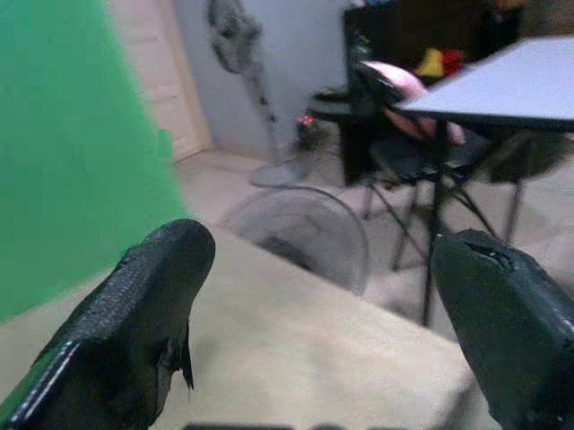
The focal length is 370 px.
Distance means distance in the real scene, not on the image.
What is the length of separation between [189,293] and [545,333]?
71 mm

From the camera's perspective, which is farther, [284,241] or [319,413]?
[284,241]

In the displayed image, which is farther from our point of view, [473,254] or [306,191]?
[306,191]

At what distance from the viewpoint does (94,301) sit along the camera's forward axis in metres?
0.062

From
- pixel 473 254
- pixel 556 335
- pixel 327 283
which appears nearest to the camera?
pixel 556 335

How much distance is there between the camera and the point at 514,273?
7.1 cm

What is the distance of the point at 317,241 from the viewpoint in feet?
3.124

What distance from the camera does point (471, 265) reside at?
0.272ft

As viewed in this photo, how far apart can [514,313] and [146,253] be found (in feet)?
0.238

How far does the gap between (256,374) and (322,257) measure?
703 millimetres

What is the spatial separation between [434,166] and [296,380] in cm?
64.7

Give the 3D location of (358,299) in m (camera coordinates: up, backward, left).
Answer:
(-0.068, -0.295, -0.055)

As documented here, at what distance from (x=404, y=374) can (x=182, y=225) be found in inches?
7.88

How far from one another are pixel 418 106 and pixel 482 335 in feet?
2.319

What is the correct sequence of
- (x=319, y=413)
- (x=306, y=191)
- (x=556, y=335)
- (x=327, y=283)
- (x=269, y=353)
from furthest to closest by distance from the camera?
1. (x=306, y=191)
2. (x=327, y=283)
3. (x=269, y=353)
4. (x=319, y=413)
5. (x=556, y=335)

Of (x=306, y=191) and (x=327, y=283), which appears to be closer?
(x=327, y=283)

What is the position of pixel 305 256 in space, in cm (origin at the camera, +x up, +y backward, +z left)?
(-10.6, -94.0, -3.9)

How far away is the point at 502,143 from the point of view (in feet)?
2.691

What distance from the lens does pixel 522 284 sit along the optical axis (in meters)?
0.068

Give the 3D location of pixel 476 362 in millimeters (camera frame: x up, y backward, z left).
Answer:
(-33, -81, -42)

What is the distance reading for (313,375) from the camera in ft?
0.809

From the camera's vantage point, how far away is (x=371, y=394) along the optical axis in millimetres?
226

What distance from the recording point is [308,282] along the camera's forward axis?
0.326 metres
